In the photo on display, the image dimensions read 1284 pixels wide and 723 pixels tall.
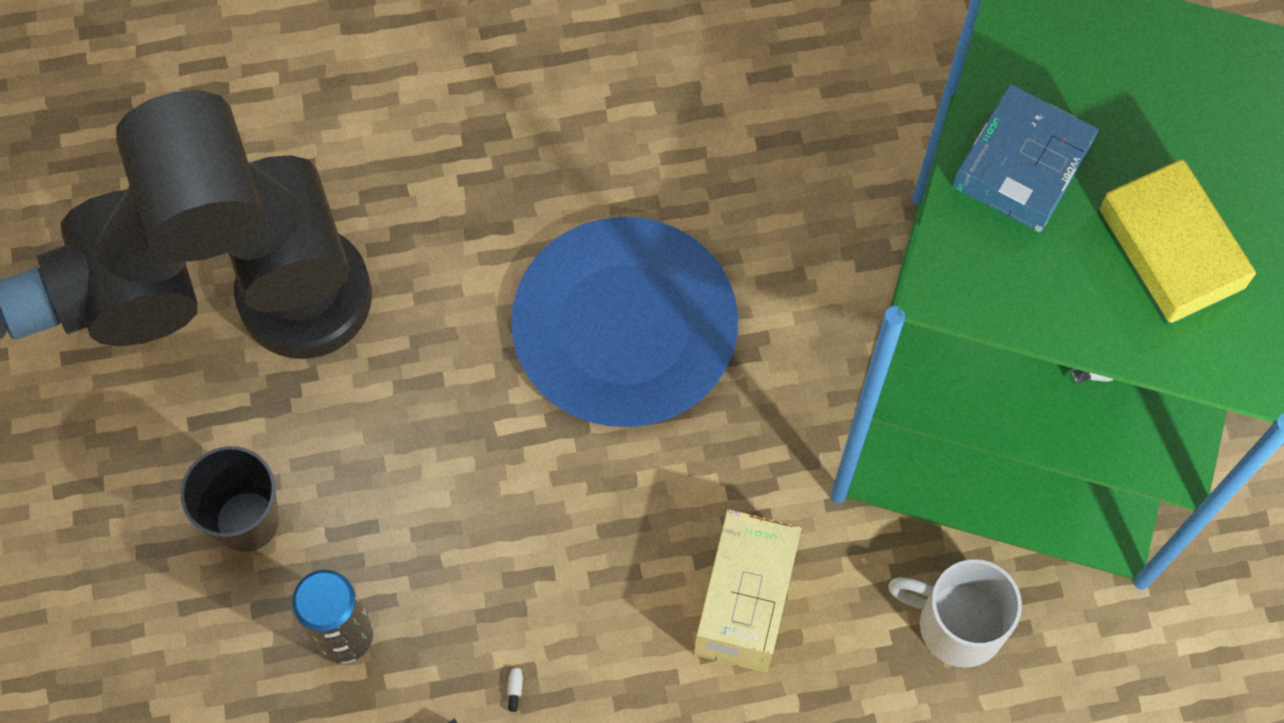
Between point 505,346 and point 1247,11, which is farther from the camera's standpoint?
point 1247,11

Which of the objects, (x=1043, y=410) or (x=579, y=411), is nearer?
(x=1043, y=410)

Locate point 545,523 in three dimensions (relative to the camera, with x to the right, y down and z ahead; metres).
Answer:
(-0.089, 0.149, 1.867)

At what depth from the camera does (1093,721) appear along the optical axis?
1.804 m

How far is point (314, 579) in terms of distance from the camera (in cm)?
171.0

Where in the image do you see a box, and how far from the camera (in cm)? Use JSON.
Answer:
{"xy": [1024, 158], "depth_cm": 147.4}

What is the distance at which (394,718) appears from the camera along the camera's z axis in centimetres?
180.3

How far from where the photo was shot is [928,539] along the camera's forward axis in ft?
6.111

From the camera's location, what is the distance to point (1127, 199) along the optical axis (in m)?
1.458

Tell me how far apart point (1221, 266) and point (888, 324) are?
0.780 feet

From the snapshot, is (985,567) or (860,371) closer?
(985,567)

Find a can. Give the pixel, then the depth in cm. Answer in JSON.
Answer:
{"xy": [332, 616], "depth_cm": 169.9}

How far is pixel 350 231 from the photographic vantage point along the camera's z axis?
6.464 feet

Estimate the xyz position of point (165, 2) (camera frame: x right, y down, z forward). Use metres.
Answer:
(-0.483, -0.364, 2.060)

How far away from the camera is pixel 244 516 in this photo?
186.4 cm

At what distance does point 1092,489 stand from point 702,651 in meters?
0.394

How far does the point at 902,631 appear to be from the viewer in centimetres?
183.2

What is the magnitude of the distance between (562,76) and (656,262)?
8.89 inches

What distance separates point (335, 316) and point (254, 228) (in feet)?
0.818
